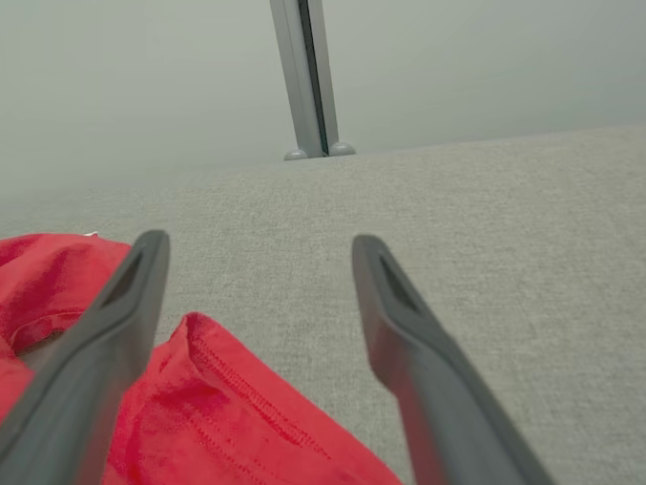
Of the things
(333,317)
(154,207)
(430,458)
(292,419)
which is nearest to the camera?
(430,458)

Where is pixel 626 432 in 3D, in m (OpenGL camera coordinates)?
(0.106, -0.066, -0.176)

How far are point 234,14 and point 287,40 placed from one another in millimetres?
78

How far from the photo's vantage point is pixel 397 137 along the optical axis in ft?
2.23

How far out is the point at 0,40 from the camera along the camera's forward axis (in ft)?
2.06

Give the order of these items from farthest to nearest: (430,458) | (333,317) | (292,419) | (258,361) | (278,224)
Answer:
(278,224)
(333,317)
(258,361)
(292,419)
(430,458)

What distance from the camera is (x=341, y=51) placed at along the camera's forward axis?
0.61 m

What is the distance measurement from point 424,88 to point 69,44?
0.51 metres

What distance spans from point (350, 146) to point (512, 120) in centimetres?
21.9

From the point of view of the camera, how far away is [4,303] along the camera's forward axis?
213 mm

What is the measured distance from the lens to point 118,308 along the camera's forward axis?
0.08 meters

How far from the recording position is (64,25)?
607 millimetres

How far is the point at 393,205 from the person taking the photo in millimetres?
313

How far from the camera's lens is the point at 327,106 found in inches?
25.99

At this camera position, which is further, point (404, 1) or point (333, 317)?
point (404, 1)

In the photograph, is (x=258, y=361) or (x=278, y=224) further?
(x=278, y=224)

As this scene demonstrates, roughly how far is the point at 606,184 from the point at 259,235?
218 millimetres

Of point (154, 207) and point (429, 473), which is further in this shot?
point (154, 207)

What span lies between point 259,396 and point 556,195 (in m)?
0.22

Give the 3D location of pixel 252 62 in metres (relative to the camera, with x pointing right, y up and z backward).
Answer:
(-0.098, 0.248, -0.623)

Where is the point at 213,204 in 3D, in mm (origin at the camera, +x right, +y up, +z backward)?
(-85, 29, -348)

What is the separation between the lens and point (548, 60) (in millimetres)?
601

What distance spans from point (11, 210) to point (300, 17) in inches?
16.58
